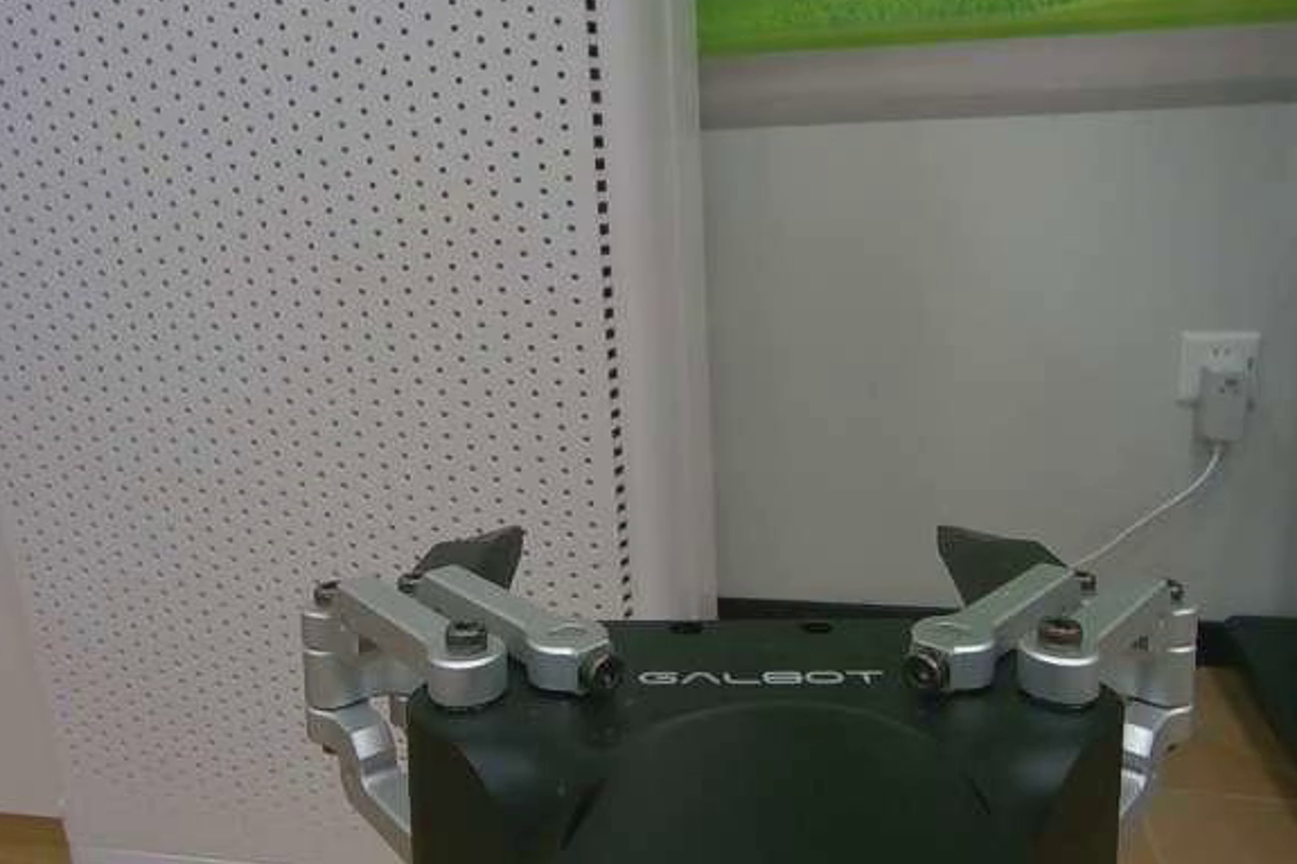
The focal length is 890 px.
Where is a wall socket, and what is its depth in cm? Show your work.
Pixel: (1228, 350)
Endpoints: (1180, 367), (1257, 367)
Size in the image = 1257 − 1180 = 77 px
Real size ≈ 8.3 cm
Depth = focal length × real size ÷ size in the image = 890 × 8.3 ÷ 77 = 95.9 cm
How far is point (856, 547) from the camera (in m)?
1.153
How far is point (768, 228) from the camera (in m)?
1.076
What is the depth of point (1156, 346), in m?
1.026
